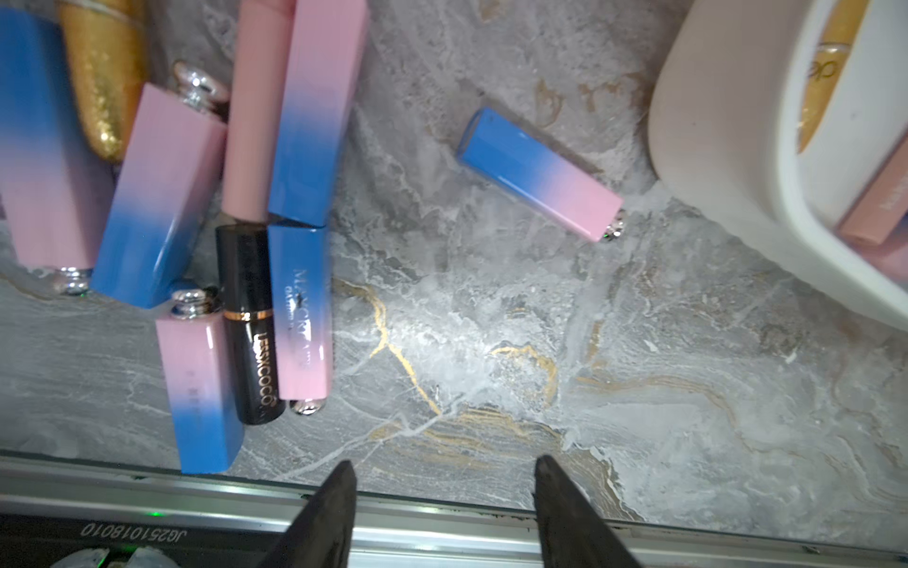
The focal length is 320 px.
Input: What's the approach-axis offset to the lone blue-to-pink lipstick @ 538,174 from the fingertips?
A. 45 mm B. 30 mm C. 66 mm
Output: C. 66 mm
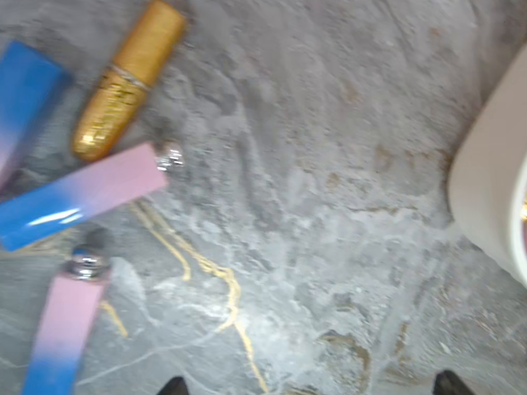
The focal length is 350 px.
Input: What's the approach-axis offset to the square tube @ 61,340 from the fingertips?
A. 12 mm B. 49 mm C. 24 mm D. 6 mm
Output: B. 49 mm
